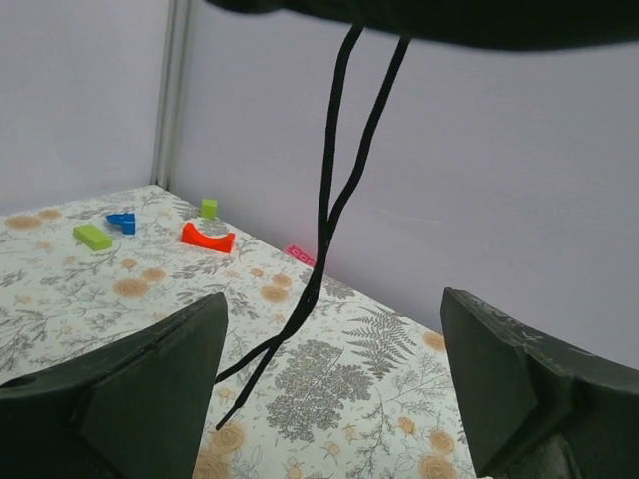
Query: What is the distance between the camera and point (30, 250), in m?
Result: Looks like 0.550 meters.
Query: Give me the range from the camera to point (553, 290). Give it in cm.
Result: Roughly 55.2 centimeters.
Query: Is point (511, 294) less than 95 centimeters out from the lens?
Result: yes
